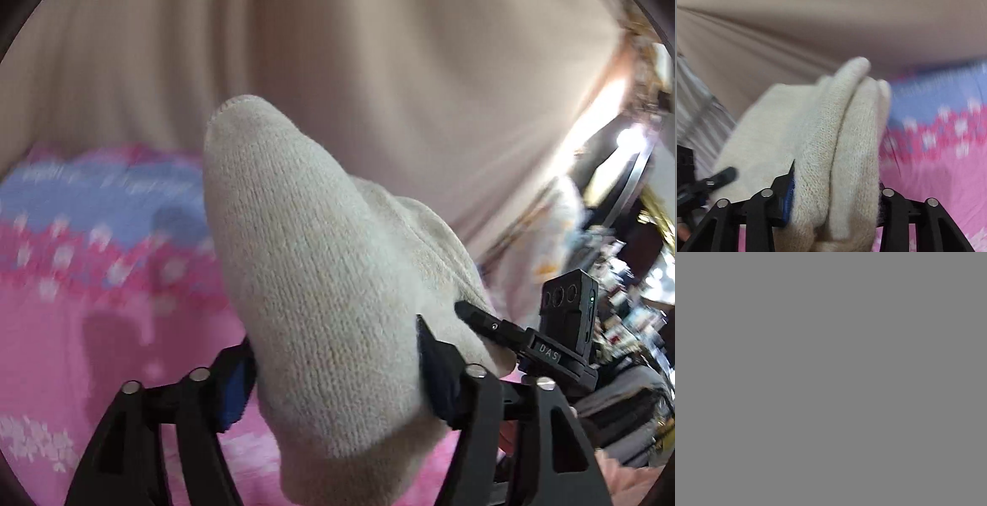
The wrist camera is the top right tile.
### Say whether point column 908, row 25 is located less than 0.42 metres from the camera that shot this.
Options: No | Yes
Yes

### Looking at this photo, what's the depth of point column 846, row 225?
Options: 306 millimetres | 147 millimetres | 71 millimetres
71 millimetres

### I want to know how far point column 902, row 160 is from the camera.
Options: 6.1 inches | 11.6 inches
11.6 inches

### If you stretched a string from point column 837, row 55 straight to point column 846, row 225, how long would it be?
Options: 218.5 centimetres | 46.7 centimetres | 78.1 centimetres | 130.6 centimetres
46.7 centimetres

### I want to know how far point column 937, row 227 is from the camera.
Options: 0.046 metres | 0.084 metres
0.046 metres

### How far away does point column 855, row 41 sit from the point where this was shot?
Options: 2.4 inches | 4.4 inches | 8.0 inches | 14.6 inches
14.6 inches

